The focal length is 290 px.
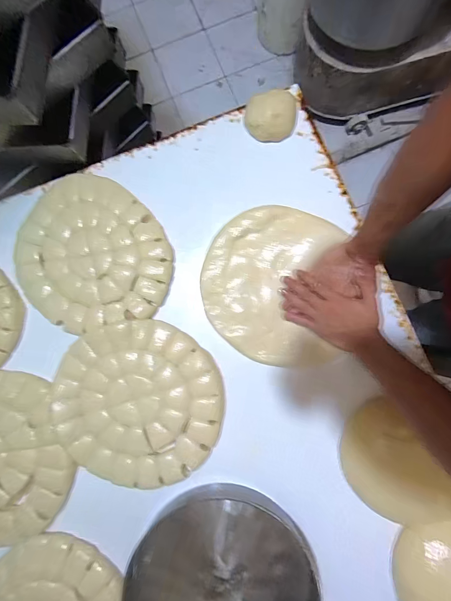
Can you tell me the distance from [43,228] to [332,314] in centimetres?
57.3

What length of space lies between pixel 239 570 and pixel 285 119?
0.844 meters

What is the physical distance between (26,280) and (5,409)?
0.240 m

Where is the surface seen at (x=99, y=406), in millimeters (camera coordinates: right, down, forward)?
(-229, 194, 530)

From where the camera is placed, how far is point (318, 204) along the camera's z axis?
22.82 inches

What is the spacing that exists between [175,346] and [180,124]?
1506 millimetres

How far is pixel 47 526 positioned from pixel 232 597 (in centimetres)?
34.9

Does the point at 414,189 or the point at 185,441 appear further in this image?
the point at 185,441

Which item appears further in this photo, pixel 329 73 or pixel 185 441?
pixel 329 73

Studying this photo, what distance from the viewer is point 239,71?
147.5 cm

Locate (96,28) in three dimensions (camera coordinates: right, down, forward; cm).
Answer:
(-22.5, -47.6, 50.1)

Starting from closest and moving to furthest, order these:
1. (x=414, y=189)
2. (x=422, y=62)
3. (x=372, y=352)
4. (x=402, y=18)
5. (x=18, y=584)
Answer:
1. (x=414, y=189)
2. (x=372, y=352)
3. (x=18, y=584)
4. (x=402, y=18)
5. (x=422, y=62)

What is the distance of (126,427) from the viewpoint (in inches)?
20.75

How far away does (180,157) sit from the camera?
59.5cm

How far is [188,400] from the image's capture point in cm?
52.7

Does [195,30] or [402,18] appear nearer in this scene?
[402,18]

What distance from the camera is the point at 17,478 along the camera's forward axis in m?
0.522

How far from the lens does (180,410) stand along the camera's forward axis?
52.5cm

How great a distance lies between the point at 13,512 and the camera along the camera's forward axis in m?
0.515

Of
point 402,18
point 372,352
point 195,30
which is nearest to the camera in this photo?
point 372,352

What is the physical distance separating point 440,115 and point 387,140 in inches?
52.63

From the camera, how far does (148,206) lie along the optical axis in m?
0.576

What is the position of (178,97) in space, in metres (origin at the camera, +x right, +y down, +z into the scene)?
(-0.245, -1.069, 1.506)
